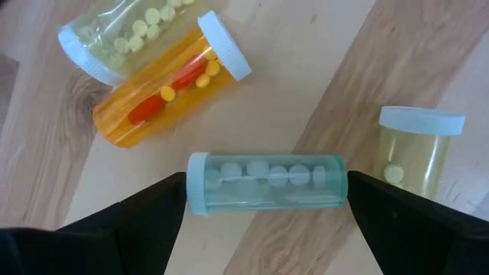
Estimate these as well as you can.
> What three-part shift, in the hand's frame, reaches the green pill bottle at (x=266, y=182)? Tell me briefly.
0.2 cm to the left, 0.6 cm up and 1.0 cm back, relative to the hand.
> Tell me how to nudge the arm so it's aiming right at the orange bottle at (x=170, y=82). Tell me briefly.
That's 4.1 cm to the left and 4.3 cm up.
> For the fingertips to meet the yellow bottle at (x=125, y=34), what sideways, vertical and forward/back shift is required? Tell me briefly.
5.6 cm to the left, 6.1 cm up and 0.4 cm forward to get there.
